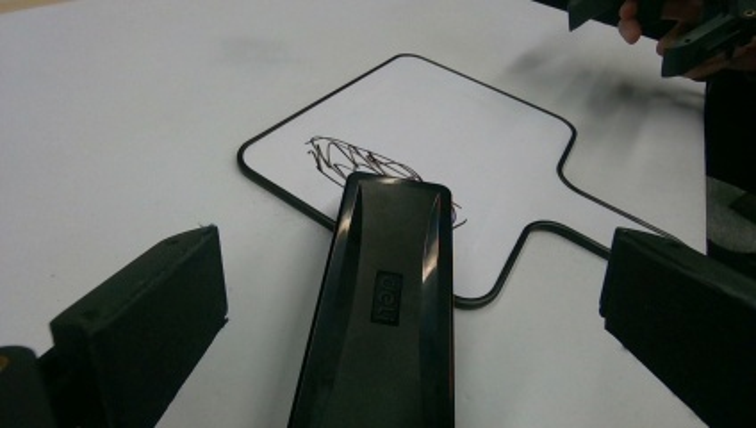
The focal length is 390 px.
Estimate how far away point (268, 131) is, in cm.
24.2
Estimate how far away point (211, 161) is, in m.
0.22
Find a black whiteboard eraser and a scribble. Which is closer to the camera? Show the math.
Black whiteboard eraser: pixel (377, 375), depth ≈ 12.3 cm
Scribble: pixel (343, 157), depth ≈ 23.5 cm
Comparison: 12.3 < 23.5
Closer: black whiteboard eraser
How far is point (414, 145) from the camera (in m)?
0.25
